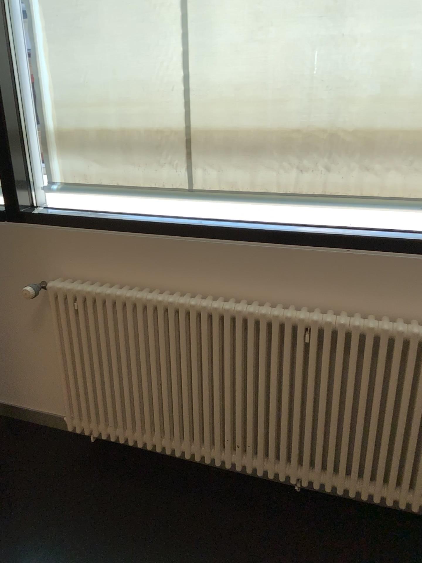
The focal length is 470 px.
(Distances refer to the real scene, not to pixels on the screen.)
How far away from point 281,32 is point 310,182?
1.77 ft

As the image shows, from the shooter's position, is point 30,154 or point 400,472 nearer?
point 400,472

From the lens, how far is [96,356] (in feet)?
6.77

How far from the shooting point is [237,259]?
69.6 inches

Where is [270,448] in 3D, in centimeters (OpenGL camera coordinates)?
(24, -70, -189)

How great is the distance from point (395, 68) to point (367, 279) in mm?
704

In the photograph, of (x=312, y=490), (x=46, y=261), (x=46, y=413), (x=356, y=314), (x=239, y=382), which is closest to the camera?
(x=356, y=314)

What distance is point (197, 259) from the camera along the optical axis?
1827mm

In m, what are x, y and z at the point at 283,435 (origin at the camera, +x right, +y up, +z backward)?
(0.29, -0.63, -1.85)

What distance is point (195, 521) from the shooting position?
1.85m

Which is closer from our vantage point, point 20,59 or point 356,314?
point 356,314

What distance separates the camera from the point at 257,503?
6.31 ft

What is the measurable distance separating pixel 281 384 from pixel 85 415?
1.00m

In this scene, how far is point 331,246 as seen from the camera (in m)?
1.63

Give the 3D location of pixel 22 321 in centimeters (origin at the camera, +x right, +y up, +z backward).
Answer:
(-92, -22, -230)

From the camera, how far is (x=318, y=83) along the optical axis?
1668 mm

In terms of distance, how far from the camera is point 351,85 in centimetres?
162

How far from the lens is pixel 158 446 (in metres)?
2.11

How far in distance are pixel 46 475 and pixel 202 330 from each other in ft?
3.28

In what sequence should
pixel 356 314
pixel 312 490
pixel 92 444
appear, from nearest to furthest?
pixel 356 314 → pixel 312 490 → pixel 92 444

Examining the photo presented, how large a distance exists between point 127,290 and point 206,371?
17.9 inches

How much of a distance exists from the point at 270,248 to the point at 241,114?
1.77 ft

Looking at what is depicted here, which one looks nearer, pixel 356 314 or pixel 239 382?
pixel 356 314
